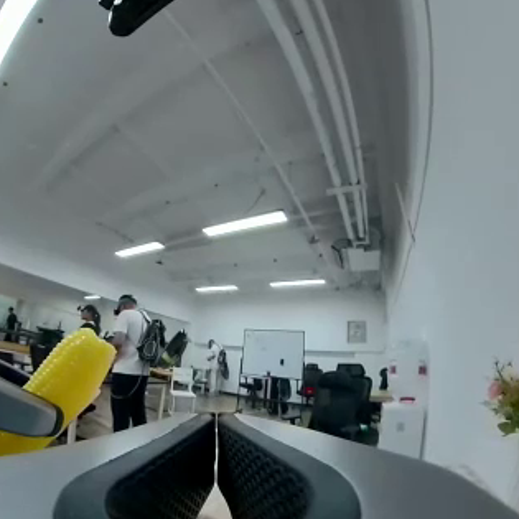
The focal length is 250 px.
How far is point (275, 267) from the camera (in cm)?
575.0
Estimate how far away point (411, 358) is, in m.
1.489
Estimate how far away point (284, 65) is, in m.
1.827
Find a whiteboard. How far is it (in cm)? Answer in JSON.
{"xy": [269, 351], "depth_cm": 456.4}
